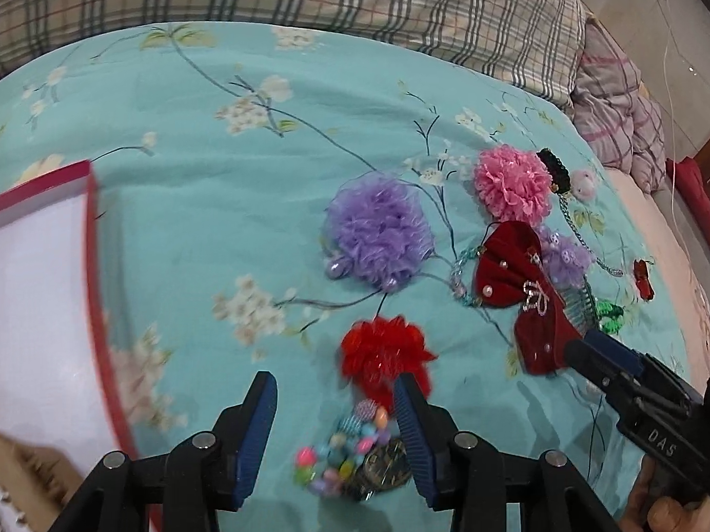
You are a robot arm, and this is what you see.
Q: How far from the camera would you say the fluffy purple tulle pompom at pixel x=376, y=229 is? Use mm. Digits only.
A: 206
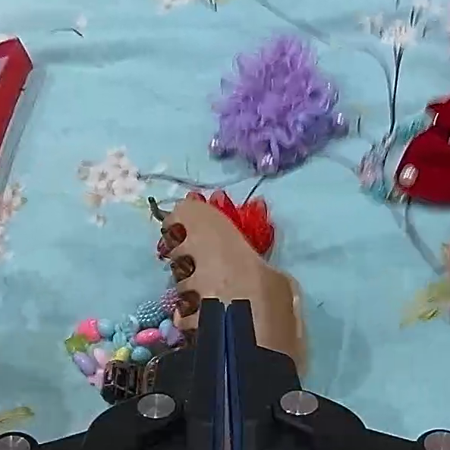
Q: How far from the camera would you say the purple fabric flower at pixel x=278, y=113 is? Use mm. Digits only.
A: 237
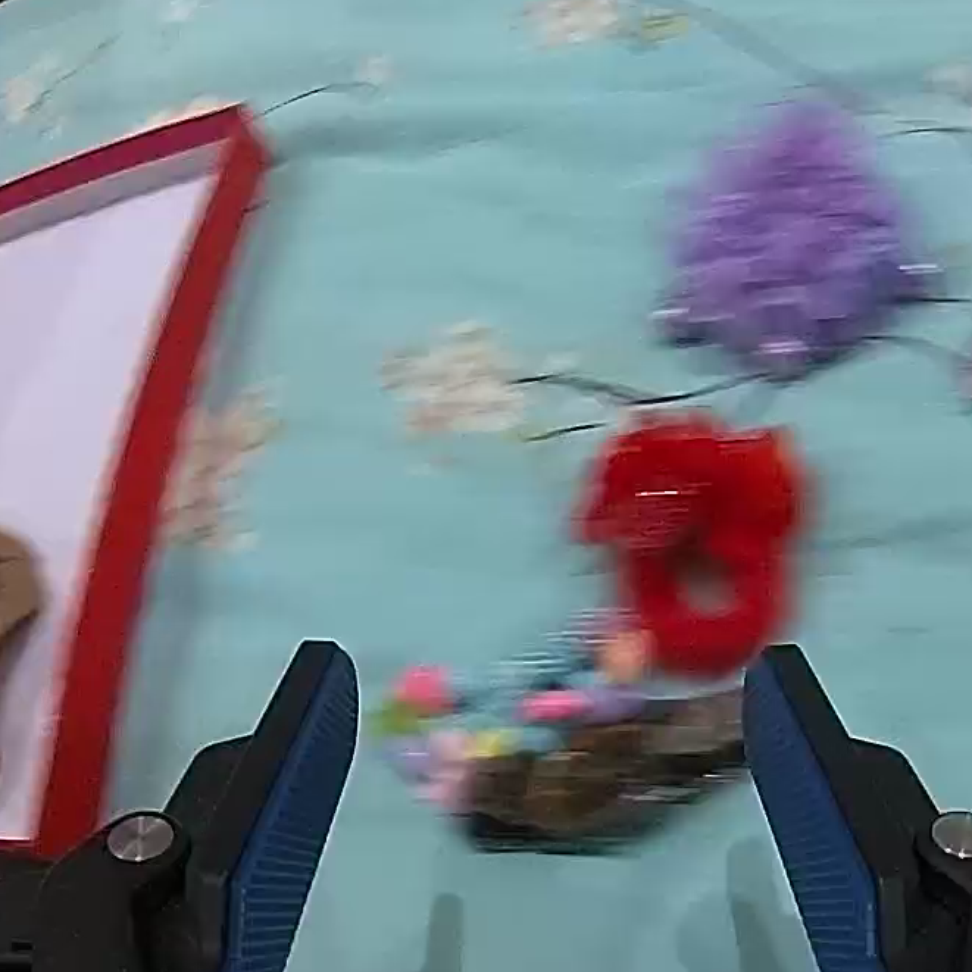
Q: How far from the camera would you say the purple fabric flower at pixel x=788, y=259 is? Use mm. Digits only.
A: 225
